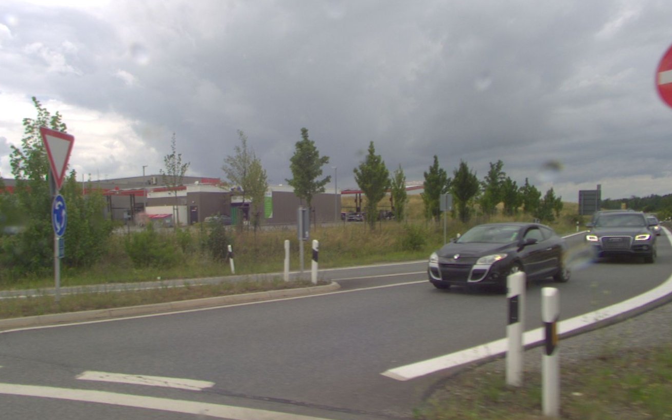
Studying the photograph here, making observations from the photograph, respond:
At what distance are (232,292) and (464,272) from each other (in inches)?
186

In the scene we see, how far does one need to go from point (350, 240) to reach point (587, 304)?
748 inches

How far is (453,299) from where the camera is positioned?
32.9 feet

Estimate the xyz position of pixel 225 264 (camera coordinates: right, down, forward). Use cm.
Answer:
(-479, 225, 2129)

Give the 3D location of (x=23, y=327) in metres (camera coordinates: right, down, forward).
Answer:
(-4.72, 1.70, 7.10)

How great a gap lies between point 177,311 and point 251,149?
69.3 ft

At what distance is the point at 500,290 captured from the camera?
1121 cm

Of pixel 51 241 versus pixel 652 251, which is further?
pixel 51 241

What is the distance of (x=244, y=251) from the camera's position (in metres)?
23.4

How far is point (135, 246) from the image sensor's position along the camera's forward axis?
777 inches

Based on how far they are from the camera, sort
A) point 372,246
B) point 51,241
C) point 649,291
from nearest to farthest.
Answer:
point 649,291 < point 51,241 < point 372,246

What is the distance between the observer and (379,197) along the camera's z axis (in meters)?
39.5

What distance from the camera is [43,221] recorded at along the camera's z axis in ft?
60.3

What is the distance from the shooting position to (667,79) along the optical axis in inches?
208

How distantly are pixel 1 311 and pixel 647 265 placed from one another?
17.8 metres

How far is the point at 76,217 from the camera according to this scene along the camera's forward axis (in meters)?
19.2

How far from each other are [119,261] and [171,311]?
1399 cm

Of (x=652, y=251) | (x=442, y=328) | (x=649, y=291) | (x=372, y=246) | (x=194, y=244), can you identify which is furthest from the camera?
(x=372, y=246)

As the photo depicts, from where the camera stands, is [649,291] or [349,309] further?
[649,291]

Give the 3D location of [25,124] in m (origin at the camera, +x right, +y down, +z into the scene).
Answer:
(-13.35, -3.56, 20.53)

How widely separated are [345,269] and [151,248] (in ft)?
25.5

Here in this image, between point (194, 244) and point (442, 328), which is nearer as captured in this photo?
point (442, 328)

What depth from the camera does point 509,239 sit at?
37.7 feet
